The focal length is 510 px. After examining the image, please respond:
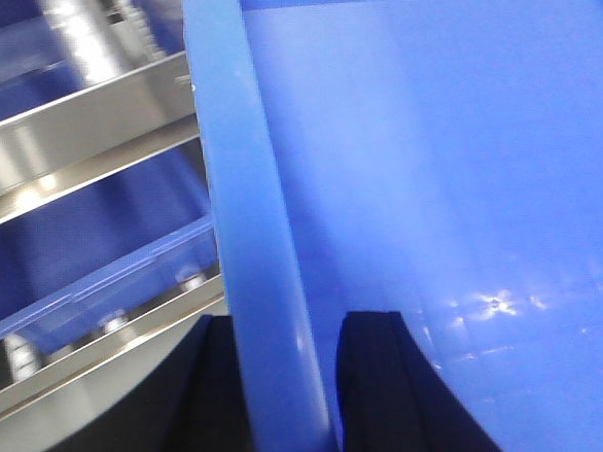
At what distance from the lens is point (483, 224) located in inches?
11.26

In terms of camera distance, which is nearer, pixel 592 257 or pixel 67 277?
pixel 592 257

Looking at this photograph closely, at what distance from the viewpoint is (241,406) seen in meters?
0.090

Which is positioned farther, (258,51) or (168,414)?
(258,51)

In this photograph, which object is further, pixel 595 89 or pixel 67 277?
pixel 67 277

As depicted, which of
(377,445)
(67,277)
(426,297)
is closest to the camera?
(377,445)

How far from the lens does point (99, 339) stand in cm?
89.9

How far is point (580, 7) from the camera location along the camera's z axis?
375 mm

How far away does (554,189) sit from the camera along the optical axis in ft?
1.013

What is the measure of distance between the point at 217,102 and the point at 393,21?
0.259m

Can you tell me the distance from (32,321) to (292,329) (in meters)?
0.727

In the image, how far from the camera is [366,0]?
0.346 m

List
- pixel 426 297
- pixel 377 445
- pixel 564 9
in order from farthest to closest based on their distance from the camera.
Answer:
pixel 564 9 > pixel 426 297 > pixel 377 445

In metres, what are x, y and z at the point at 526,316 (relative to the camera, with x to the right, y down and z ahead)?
(0.118, 0.047, 0.275)

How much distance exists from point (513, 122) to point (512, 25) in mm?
82

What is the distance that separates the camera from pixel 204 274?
0.912 m

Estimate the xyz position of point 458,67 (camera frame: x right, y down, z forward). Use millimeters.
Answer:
(101, -102, 326)

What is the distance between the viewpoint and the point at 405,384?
85mm

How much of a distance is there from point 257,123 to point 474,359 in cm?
18.8

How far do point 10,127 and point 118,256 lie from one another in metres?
0.486

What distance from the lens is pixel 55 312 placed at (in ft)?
2.429

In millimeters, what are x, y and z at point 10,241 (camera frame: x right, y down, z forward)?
(-468, 25, 822)

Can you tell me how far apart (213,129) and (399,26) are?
0.262 meters
